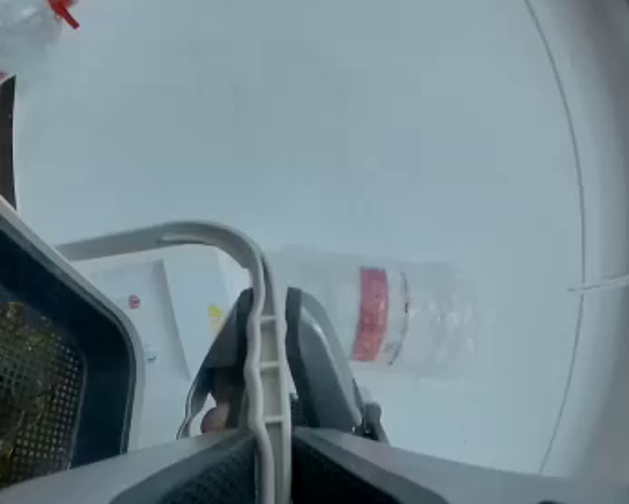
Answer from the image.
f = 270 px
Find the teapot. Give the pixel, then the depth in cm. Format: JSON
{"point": null, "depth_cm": null}
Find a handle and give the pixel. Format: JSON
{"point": [266, 346]}
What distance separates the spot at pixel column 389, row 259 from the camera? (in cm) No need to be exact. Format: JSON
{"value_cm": 75}
